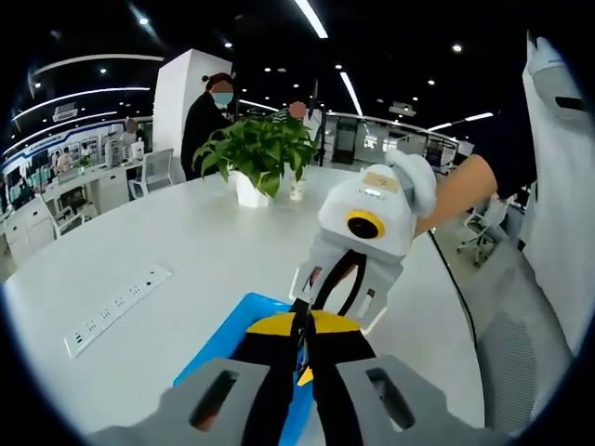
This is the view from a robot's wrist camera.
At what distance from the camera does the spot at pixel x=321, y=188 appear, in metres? 1.005 m, roughly.
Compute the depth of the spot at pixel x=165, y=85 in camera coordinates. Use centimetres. Maybe 209.9 cm.
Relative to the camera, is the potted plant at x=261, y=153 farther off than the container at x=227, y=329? Yes.
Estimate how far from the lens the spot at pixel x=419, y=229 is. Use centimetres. That's 19.9 cm.
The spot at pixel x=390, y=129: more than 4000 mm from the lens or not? Yes.
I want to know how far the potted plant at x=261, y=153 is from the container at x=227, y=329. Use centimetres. They're about 47.9 cm apart.
